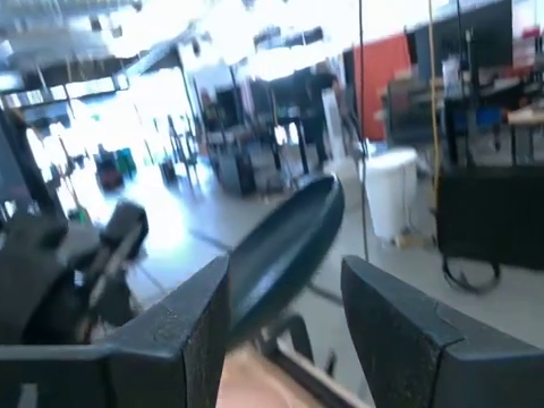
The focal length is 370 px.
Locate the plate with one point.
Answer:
(286, 255)

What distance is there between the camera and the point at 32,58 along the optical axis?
4587mm

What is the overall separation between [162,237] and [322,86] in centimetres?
263.6

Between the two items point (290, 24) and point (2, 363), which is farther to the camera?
point (290, 24)

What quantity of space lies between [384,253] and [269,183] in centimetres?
260.0

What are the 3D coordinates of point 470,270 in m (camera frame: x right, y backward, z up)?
(1.201, -2.261, -0.401)

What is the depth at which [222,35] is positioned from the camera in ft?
16.842

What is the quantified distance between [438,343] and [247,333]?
17.5 centimetres

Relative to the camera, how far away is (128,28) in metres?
4.929

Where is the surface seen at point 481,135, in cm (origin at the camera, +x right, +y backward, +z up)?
(182.0, -326.6, 59.8)

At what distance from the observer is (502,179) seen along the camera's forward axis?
2.076 m

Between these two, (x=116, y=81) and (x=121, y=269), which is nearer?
(x=121, y=269)

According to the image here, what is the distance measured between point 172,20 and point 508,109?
4342mm

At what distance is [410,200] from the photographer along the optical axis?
292.8cm

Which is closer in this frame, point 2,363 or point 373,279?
point 2,363

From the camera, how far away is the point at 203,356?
72 mm

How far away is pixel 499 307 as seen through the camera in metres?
1.924

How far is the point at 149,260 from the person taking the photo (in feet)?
11.860
